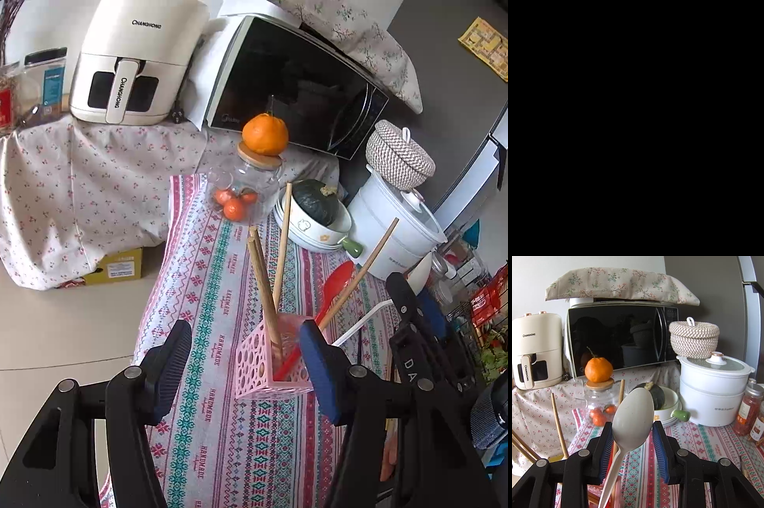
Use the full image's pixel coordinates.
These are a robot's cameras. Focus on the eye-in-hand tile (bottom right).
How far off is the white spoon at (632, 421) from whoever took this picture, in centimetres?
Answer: The camera is 11 centimetres from the white spoon at (632, 421).
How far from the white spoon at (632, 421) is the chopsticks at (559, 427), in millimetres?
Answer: It comes to 123 millimetres.
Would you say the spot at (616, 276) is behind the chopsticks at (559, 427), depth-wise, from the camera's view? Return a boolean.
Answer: True
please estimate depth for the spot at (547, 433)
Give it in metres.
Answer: That's 0.50 metres.
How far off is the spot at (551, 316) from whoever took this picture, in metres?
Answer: Approximately 0.43 metres.
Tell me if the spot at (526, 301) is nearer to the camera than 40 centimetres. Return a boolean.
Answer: False
